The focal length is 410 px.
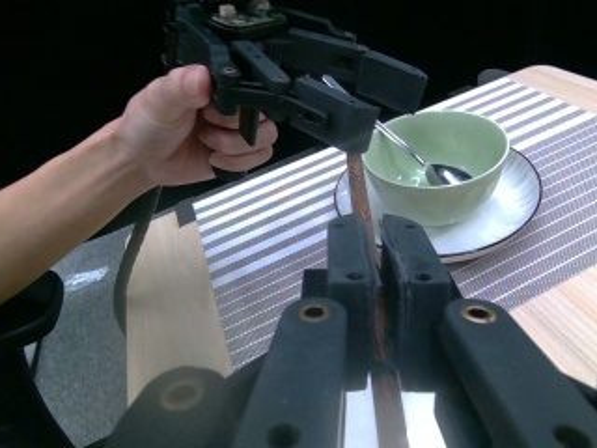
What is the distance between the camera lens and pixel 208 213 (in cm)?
47.4

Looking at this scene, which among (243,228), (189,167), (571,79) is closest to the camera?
(189,167)

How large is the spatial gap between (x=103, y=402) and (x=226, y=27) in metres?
1.152

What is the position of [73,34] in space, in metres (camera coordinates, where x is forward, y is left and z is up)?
(0.988, 0.522, 0.443)

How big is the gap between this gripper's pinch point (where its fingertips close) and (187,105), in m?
0.151

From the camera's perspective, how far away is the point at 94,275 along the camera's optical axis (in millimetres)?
1518

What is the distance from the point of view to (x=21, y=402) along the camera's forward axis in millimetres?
414

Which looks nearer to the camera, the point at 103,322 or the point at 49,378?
the point at 49,378

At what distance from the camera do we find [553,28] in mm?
1297

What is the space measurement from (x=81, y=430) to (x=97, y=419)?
4.2 centimetres

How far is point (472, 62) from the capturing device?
4.991 feet

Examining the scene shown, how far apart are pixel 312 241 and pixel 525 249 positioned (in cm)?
18.7

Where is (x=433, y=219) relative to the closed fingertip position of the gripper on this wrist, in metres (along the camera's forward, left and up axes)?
(0.210, -0.091, 0.010)

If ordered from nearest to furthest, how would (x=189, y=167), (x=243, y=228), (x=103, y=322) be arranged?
1. (x=189, y=167)
2. (x=243, y=228)
3. (x=103, y=322)

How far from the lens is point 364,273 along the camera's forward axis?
0.265 ft

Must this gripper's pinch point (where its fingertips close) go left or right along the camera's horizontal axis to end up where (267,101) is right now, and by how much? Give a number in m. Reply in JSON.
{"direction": "left", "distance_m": 0.033}

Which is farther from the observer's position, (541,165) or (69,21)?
(69,21)

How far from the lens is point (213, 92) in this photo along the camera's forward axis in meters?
0.201

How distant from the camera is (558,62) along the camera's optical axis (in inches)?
52.54

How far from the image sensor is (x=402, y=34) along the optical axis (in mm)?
1344

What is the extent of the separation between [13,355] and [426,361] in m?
0.436

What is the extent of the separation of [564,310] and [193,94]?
277 mm

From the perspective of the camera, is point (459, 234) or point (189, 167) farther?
point (459, 234)

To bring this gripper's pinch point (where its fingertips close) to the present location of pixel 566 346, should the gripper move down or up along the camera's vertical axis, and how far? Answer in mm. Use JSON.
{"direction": "down", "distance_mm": 74}

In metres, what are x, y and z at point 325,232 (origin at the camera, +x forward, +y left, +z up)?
(0.396, -0.027, -0.008)

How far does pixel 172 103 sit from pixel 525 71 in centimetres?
51.3

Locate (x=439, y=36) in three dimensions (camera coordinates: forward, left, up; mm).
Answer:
(1400, -504, 671)
